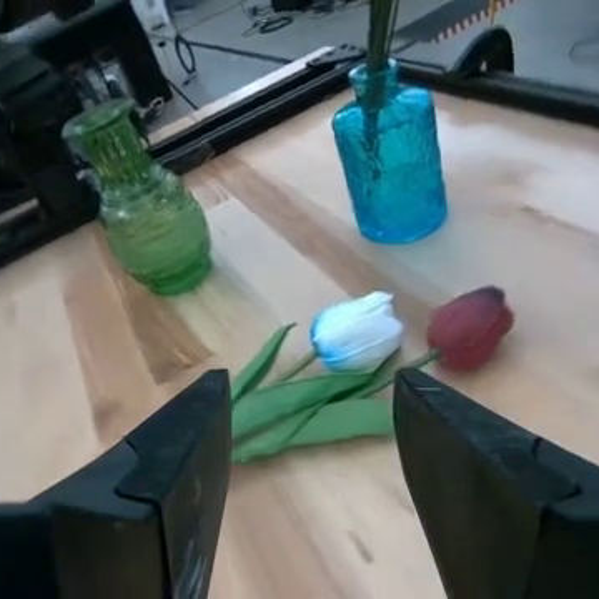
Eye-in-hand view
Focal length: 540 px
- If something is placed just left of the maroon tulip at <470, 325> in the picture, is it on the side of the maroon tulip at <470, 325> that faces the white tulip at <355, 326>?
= yes
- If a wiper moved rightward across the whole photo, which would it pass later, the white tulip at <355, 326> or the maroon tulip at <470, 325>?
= the maroon tulip
